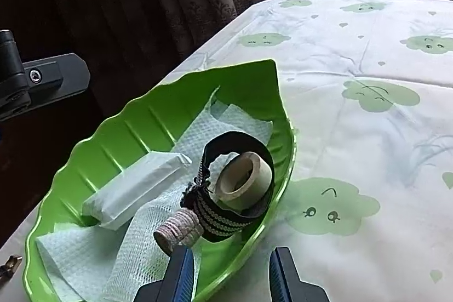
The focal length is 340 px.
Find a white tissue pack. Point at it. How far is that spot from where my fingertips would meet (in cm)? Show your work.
Where the fingertips would meet: at (231, 261), depth ~ 12.9 cm
White tissue pack: at (135, 188), depth ~ 20.9 cm
Ahead = object depth - fingertip depth = 20.9 - 12.9 = 8.0 cm
Right of the fingertips ~ -6.1 cm
Down from the fingertips ~ -2.4 cm
Straight-line distance = sqrt(ahead**2 + right**2 + down**2) = sqrt(8.0**2 + (-6.1)**2 + (-2.4)**2) = 10.3 cm
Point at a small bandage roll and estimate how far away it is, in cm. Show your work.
Location: (179, 229)
Edges: (160, 248), (197, 217)
Apparent size = sqrt((197 - 160)**2 + (248 - 217)**2) = 48 px
Actual size ~ 2.4 cm
Distance from the camera = focal length * actual size / apparent size = 340 * 2.4 / 48 = 17.0 cm
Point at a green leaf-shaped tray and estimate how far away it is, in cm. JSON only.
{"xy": [129, 125], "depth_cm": 27.7}
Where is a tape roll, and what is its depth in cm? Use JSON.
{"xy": [244, 175], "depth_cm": 21.4}
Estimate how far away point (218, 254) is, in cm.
18.7
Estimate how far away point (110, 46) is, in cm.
107.1
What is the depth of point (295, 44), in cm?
37.2
